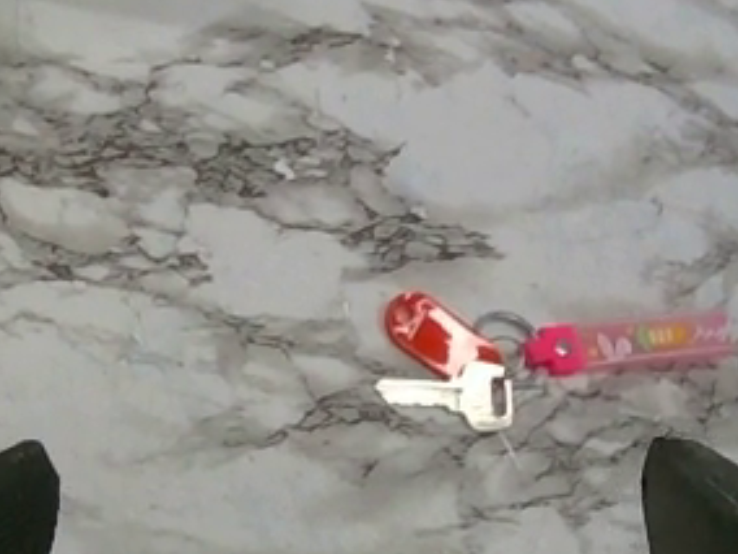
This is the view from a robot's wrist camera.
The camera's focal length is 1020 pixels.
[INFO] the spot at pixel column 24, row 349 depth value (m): 0.29
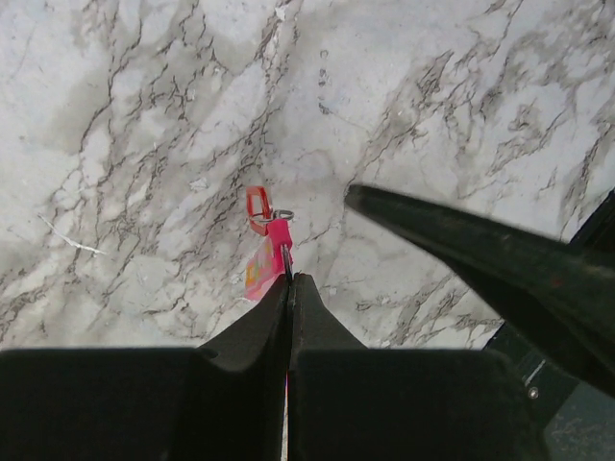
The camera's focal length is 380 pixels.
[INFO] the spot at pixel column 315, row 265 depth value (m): 0.28
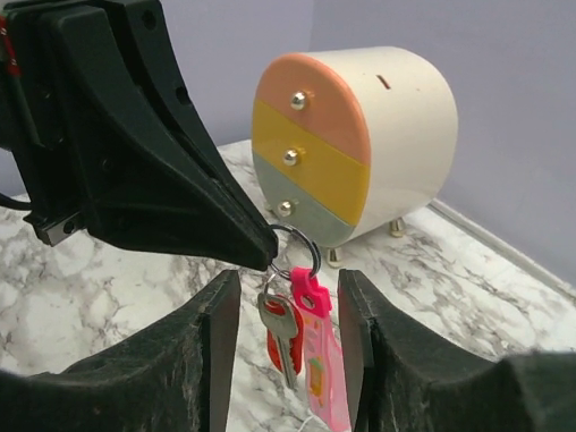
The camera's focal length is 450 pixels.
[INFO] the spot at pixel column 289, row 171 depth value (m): 0.58
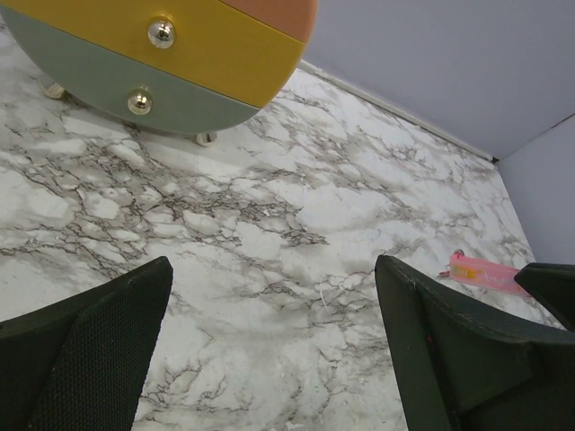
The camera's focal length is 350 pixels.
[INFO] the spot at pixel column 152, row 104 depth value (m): 0.34
